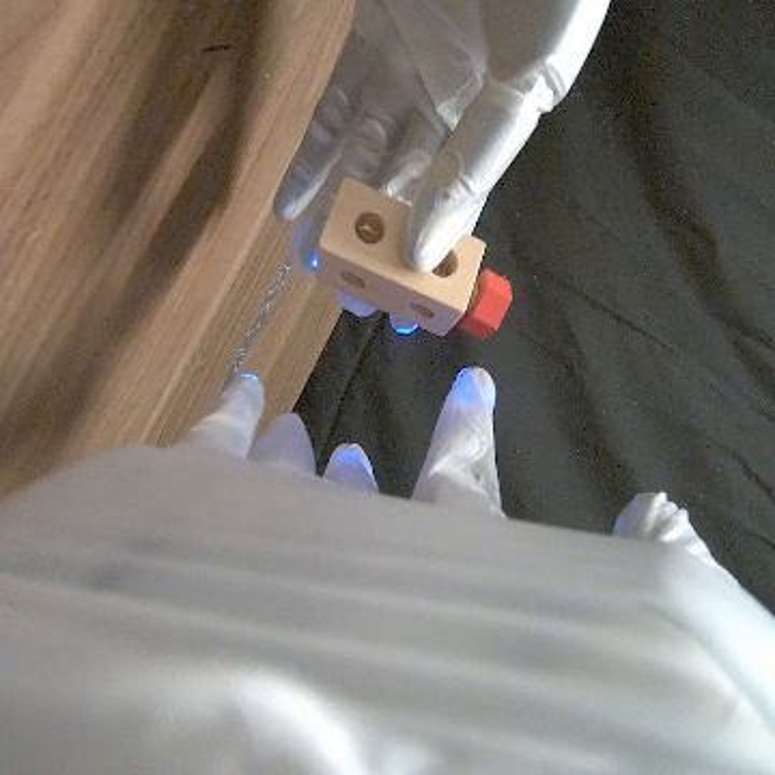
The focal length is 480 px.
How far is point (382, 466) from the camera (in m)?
0.668
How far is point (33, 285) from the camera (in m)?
0.186
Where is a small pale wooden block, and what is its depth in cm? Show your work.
Position in the image: (364, 270)
Edges: (325, 225), (472, 292)
Span in the image = sqrt((472 - 325)^2 + (292 - 225)^2) = 162 px
Actual span: about 6.1 cm
Distance = focal length * actual span / span in the image = 480 * 6.1 / 162 = 18.1 cm
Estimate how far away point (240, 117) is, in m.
0.260
